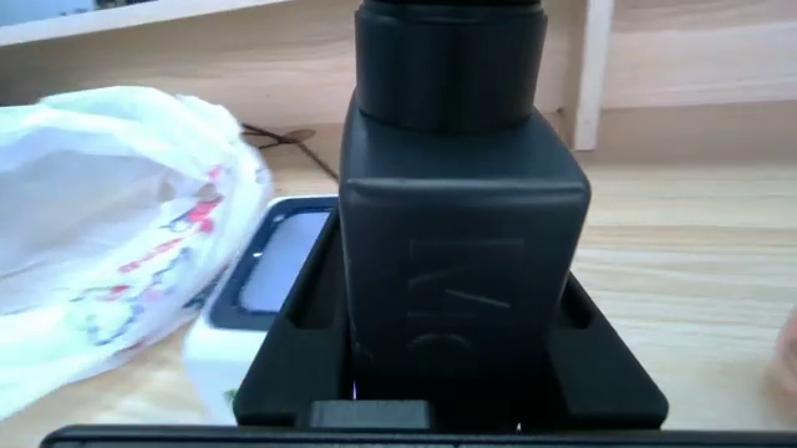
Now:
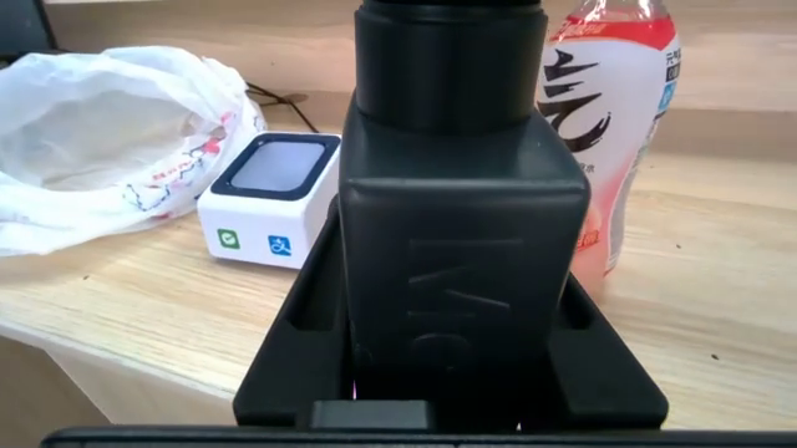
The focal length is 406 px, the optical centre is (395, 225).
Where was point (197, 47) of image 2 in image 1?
[170, 85]
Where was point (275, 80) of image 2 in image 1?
[273, 116]
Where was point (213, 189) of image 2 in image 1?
[212, 318]
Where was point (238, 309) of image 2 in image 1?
out of view
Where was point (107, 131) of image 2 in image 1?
[56, 206]
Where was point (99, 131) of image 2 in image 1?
[44, 208]
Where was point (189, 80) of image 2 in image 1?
[163, 127]
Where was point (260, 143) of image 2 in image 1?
[279, 219]
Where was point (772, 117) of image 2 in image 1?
out of view
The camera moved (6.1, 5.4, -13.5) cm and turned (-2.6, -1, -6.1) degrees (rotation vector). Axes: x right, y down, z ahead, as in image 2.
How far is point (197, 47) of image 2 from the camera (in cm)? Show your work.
Match in image 1: (170, 85)
Lens distortion: small
Corrected for the turn = (170, 85) rotated by (2.6, 1, 6.1) degrees = (192, 42)
Shift in x = 192 - 197 = -5 px, too small to triangulate
Estimated depth: about 70.7 cm
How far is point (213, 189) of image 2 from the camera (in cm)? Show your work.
Match in image 1: (212, 318)
Lens distortion: small
Corrected for the turn = (212, 318) rotated by (2.6, 1, 6.1) degrees = (214, 279)
Shift in y = 279 - 189 = 90 px
Pixels from centre = 279 - 225 = 54 px
Depth = (focal length * move down - pixels from centre * move ahead) / shift = (406 * 5.4 - 54 * (-13.5)) / 90 = (2192.4 - (-729)) / 90 = 2921.4 / 90 = 32.5 cm
